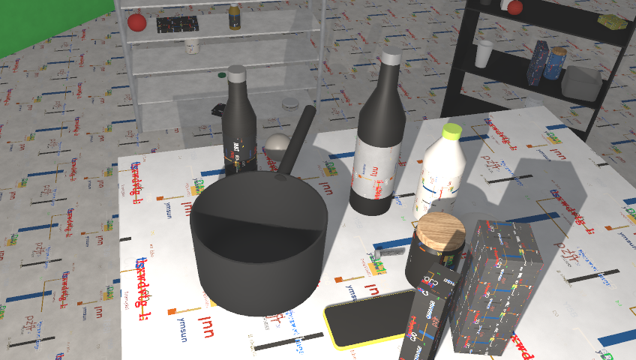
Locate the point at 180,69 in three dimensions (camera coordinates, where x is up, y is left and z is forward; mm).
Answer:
(492, 612, 2467)

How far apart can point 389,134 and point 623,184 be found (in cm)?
54.2

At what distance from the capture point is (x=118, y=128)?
2618mm

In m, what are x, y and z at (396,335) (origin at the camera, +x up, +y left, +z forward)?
(-0.220, -0.111, 0.783)

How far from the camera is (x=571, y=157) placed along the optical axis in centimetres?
115.6

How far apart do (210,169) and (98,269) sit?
3.636 ft

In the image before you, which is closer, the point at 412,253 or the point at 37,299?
the point at 412,253

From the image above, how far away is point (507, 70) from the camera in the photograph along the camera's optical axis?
2641 mm

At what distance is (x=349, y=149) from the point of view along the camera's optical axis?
1.135m

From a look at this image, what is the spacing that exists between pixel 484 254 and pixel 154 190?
604mm

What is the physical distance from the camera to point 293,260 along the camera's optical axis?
74.6 centimetres

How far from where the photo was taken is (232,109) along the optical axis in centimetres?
92.3

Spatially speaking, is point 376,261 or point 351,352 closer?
point 351,352

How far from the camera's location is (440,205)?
94.1 cm

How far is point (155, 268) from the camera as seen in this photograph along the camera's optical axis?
34.02 inches

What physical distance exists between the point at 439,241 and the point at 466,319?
0.115 metres

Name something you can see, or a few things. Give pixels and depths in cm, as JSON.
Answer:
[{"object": "box", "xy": [493, 286], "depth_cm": 68.3}, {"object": "bottle", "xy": [440, 174], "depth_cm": 90.1}, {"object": "bolt", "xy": [392, 253], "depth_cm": 90.3}]

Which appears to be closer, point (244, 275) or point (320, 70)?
point (244, 275)
